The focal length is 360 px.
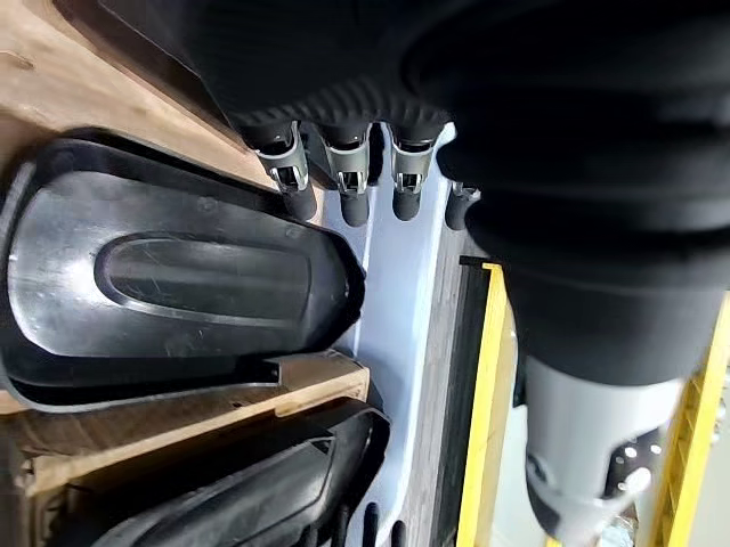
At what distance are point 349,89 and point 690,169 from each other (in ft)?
0.191

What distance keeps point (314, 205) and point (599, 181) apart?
5.91 inches

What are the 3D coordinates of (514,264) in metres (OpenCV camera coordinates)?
(0.025, -0.005, 0.062)

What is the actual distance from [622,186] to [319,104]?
0.062 metres

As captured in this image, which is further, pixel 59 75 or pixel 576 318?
pixel 59 75

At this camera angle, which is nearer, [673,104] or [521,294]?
[673,104]

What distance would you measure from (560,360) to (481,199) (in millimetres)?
32

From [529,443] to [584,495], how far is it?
0.041 feet

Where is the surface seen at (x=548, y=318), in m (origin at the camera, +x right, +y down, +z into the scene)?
(0.030, 0.004, 0.061)

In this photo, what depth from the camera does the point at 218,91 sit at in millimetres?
83

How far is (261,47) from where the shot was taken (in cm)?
6.8

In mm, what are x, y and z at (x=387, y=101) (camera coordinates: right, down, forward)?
(3, -40, 75)

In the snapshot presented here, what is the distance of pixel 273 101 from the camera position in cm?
8.2

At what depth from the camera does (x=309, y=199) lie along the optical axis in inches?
6.83

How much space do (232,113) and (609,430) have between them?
0.106 meters

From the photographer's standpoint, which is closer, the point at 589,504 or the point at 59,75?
the point at 589,504

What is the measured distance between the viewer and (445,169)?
0.235ft

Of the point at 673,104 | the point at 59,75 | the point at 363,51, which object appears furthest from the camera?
the point at 59,75

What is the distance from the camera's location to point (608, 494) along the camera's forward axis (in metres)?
0.066

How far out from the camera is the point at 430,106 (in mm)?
72

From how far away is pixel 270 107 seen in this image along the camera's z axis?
8.4 cm

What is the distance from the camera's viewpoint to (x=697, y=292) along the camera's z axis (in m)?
0.048

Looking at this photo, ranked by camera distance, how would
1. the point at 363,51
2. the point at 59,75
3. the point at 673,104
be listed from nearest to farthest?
the point at 673,104, the point at 363,51, the point at 59,75
